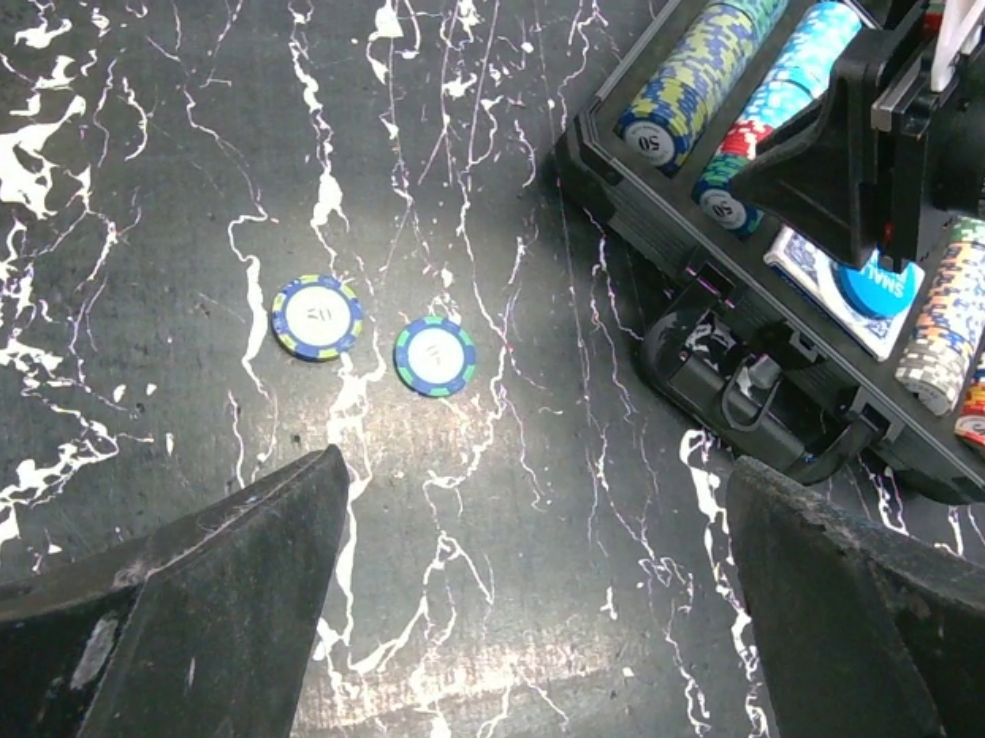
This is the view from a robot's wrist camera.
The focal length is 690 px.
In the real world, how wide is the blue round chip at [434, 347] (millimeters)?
39 mm.
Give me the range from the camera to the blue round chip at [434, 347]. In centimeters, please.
33.6 cm.
